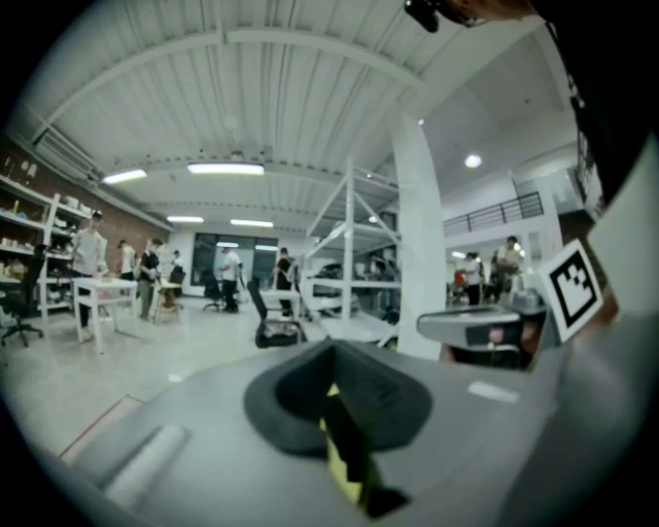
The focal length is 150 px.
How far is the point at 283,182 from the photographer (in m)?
2.84

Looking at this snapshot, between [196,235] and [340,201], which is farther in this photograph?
[196,235]

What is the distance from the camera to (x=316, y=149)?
1.99 metres

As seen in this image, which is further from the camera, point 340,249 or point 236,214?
point 236,214

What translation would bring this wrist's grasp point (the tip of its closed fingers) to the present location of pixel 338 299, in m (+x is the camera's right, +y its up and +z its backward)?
(0.072, -0.310, -1.482)

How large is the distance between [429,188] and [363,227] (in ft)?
2.03

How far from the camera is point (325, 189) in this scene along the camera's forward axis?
3.13 metres

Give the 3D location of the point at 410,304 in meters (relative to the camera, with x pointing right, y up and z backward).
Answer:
(0.561, -0.280, -1.001)

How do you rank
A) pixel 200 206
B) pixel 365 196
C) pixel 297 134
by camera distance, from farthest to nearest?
pixel 200 206, pixel 297 134, pixel 365 196

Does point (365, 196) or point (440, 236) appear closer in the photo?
point (440, 236)

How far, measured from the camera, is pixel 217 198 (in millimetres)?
3257

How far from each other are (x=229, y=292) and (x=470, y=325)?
4.64m

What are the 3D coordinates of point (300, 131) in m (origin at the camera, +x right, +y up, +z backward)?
(-0.400, 1.752, -1.638)

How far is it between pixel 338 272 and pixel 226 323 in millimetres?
2567

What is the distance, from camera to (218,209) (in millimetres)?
3717

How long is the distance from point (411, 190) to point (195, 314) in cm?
453.9

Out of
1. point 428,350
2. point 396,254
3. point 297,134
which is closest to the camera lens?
point 428,350

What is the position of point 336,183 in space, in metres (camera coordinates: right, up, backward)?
(0.097, 1.417, -2.521)

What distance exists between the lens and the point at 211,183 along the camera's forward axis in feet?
8.61

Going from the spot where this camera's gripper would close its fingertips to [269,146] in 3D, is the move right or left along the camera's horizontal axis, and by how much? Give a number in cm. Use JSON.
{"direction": "left", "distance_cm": 91.4}

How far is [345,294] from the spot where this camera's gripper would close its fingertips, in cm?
89.5

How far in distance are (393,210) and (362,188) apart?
202.06 inches

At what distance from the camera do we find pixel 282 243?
5240 millimetres

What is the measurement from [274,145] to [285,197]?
159.5cm

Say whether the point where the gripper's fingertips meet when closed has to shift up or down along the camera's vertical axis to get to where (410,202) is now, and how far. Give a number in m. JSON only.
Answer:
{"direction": "up", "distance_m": 0.527}

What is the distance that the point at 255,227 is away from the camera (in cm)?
504.2

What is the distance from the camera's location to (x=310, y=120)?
58.29 inches
